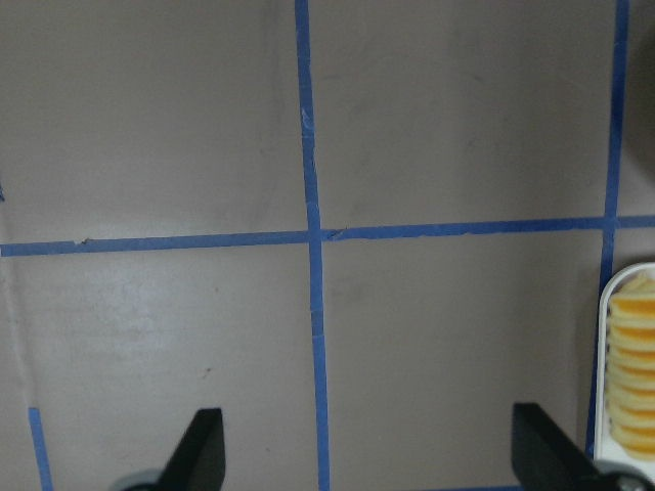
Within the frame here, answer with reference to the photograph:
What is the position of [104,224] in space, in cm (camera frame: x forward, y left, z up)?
(37.4, 17.6, 1.6)

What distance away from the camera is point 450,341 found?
400 millimetres

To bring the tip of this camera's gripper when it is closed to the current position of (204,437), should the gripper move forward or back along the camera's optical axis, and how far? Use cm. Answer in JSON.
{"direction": "back", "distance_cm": 3.4}

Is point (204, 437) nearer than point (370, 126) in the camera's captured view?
Yes

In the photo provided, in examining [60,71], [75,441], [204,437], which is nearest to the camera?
[204,437]

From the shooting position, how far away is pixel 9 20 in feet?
1.124

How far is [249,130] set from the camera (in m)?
0.362

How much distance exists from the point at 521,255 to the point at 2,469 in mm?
483

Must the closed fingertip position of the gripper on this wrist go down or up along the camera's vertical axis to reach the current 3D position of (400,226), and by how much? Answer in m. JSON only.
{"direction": "up", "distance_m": 0.073}

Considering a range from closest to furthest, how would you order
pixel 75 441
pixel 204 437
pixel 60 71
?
pixel 204 437, pixel 60 71, pixel 75 441

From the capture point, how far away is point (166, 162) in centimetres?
36.5

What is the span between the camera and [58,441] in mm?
410

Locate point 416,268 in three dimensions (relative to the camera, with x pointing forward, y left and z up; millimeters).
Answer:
(386, -70, -19)

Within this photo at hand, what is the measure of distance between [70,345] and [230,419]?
14.7 centimetres

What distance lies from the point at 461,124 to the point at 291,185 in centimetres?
13.8

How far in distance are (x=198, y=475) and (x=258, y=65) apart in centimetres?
30.3

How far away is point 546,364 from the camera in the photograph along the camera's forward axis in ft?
1.332

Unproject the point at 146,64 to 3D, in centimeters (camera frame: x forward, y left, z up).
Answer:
(35.1, 13.5, 13.3)

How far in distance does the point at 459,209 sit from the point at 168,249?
23.3 centimetres

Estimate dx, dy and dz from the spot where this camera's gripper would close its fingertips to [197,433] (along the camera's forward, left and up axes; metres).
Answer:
(-0.032, 0.048, 0.007)

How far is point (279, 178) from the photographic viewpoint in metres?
0.370

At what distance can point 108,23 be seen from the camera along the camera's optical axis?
34.4 cm

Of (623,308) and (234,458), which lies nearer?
(623,308)

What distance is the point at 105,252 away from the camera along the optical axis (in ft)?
1.239

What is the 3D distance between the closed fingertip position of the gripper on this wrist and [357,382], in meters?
0.253

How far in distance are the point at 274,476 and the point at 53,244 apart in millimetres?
270

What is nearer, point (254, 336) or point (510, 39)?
point (510, 39)
